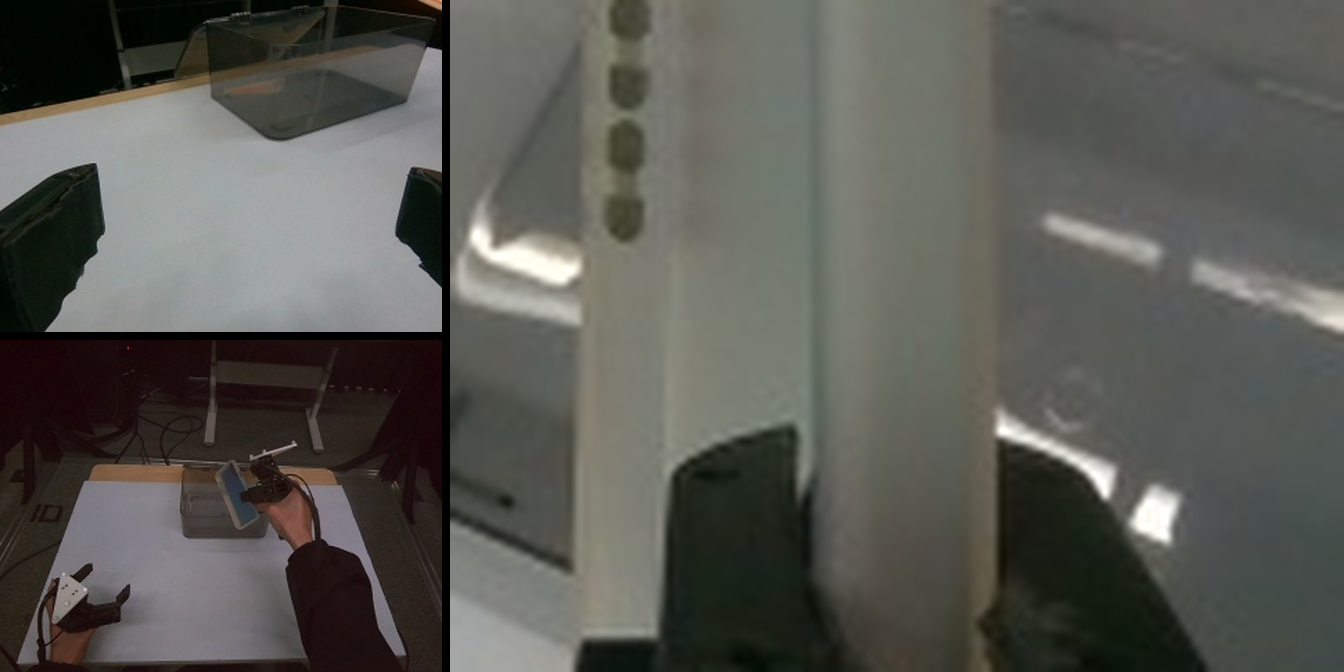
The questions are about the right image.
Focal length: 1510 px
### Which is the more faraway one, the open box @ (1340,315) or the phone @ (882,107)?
open box

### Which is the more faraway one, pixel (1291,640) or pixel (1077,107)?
pixel (1077,107)

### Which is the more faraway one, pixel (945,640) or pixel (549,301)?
pixel (549,301)

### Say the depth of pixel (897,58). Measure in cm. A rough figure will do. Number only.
8

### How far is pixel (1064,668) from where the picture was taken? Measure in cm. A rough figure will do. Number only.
8

